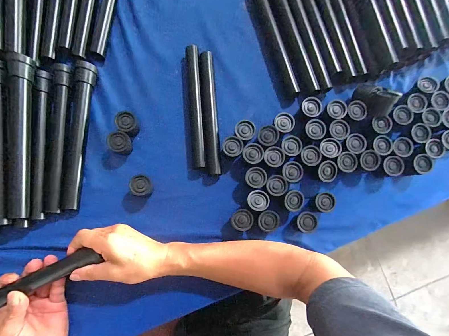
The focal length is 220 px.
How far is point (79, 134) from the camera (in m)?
0.36
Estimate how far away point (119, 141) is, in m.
0.37
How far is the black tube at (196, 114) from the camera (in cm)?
40.2
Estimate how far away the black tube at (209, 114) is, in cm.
40.1
